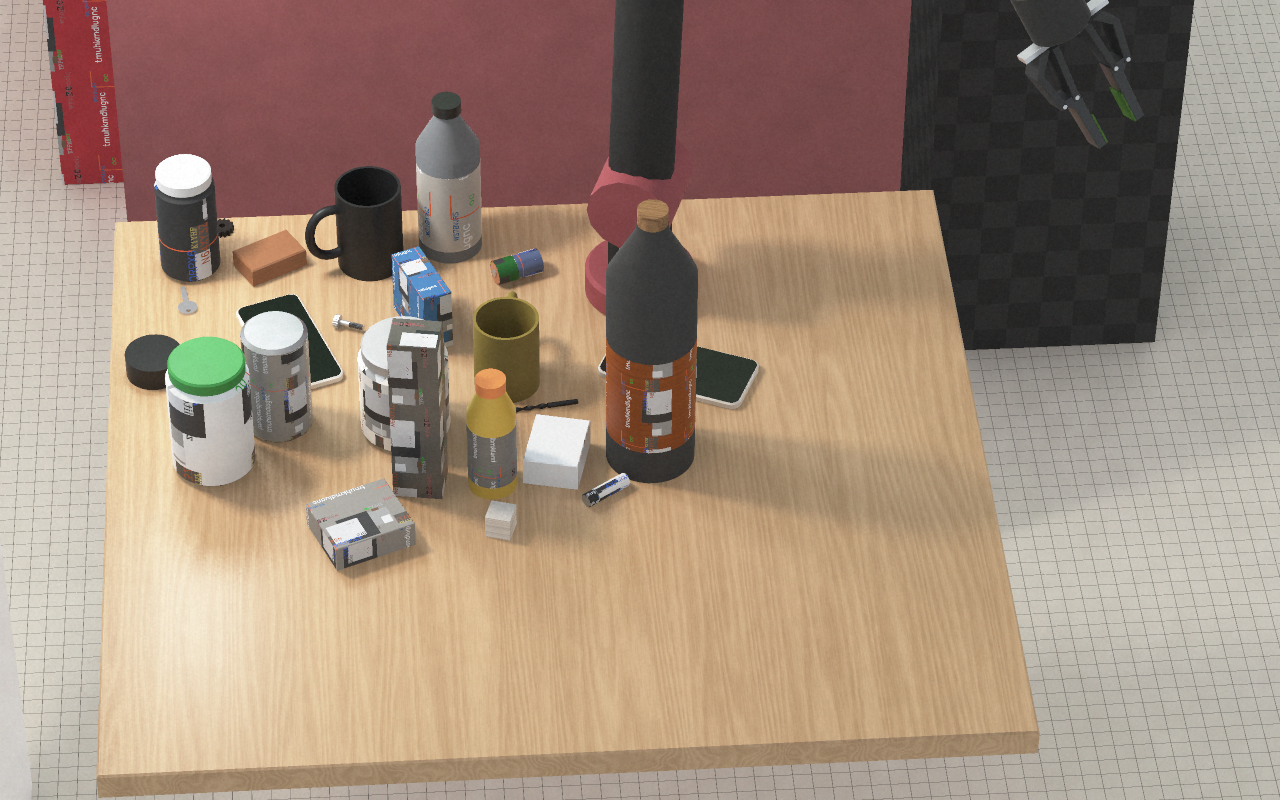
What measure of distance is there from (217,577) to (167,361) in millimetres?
295

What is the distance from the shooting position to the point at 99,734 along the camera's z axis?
3.897 m

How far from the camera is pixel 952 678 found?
12.985 ft

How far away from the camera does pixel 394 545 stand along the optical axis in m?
4.075

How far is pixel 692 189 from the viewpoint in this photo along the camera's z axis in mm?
4857

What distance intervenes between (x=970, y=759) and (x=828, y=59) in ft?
2.927

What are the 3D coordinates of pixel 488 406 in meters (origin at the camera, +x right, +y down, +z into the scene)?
(-0.146, 0.006, 4.067)

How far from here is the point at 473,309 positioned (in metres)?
4.351

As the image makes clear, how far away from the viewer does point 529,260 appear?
437.4cm

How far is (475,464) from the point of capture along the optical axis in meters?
4.114

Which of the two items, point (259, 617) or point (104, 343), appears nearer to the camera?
point (259, 617)

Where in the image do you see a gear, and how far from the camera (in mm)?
(225, 227), 4436 mm

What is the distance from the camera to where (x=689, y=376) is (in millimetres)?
4089

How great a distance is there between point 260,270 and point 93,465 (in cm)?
114.2

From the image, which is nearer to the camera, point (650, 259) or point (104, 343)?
point (650, 259)

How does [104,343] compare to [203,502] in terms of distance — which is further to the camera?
[104,343]

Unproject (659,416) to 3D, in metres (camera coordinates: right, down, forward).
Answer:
(0.019, 0.016, 4.098)

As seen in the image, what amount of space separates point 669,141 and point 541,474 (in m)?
0.363
